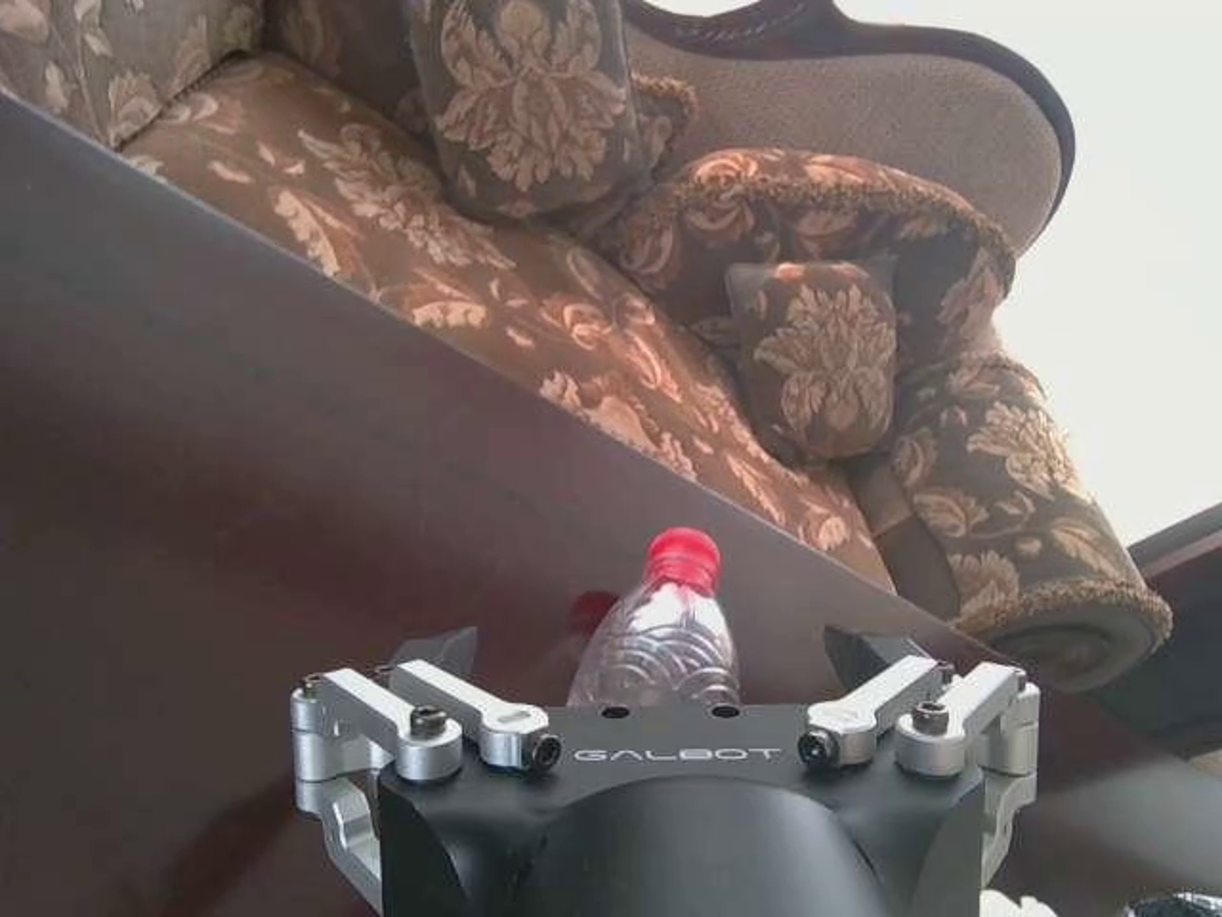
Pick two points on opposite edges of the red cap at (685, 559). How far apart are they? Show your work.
True span ~ 3.2 cm
Edges: (649, 551), (719, 567)
Span in pixels = sqrt((719 - 649)**2 + (567 - 551)**2) = 72 px
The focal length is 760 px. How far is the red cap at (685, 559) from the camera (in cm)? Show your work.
Depth = focal length * true span / span in pixels = 760 * 3.2 / 72 = 33.8 cm
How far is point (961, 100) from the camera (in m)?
1.44
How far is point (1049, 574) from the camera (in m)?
1.18
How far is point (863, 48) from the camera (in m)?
1.42
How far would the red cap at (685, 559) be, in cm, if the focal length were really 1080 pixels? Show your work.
Depth = focal length * true span / span in pixels = 1080 * 3.2 / 72 = 48.0 cm
